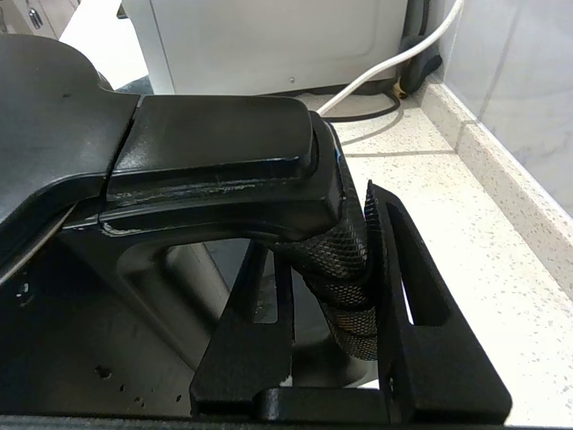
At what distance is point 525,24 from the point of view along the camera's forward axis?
0.341 metres

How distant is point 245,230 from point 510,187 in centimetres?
37.8

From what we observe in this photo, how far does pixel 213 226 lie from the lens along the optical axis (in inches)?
3.29

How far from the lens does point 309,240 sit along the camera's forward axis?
0.289 feet

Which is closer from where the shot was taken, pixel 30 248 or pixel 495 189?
pixel 30 248

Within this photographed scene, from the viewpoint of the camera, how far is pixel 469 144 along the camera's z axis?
0.439 metres

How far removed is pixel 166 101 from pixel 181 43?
1.370ft

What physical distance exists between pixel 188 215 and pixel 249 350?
30 mm

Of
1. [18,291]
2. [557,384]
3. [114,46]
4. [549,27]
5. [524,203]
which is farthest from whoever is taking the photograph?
[114,46]

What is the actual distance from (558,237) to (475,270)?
74 millimetres

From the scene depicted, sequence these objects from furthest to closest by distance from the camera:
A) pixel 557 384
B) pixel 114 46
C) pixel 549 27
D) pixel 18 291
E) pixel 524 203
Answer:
pixel 114 46 → pixel 524 203 → pixel 549 27 → pixel 557 384 → pixel 18 291

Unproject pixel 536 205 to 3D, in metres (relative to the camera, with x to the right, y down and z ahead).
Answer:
(0.233, -0.009, 0.348)

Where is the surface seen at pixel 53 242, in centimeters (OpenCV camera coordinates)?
(-4.6, 0.6, 7.8)

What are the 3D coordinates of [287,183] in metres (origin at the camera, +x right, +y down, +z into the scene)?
(0.000, -0.007, 0.083)

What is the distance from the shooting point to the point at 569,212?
327 mm

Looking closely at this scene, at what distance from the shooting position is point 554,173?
13.29 inches

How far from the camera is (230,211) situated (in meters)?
0.081

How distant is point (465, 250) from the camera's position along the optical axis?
1.210 ft

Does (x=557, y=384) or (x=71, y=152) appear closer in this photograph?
(x=71, y=152)

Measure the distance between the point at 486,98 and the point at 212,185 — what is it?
428 mm

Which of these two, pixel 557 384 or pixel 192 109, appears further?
pixel 557 384

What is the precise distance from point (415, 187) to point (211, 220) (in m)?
0.390

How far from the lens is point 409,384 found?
0.067 metres
